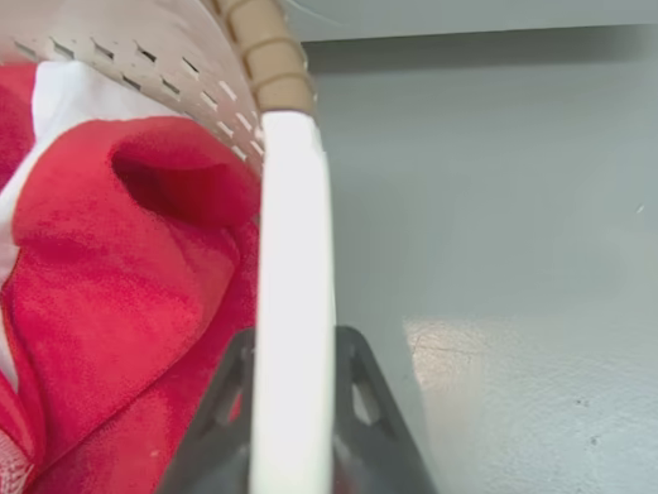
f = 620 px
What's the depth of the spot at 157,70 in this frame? 6.4 inches
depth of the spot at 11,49 7.2 inches
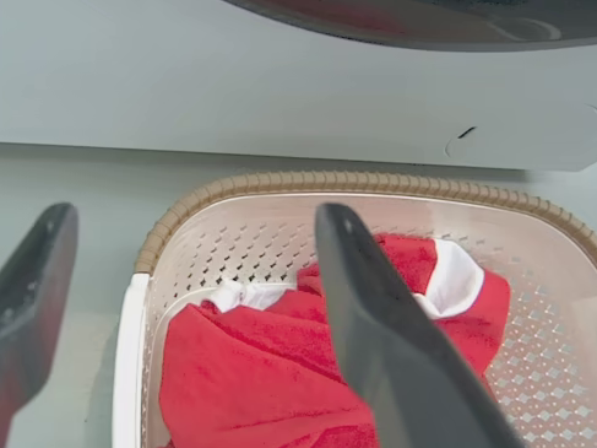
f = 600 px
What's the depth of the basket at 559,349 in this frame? 16.2 inches
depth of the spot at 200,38 11.9 inches
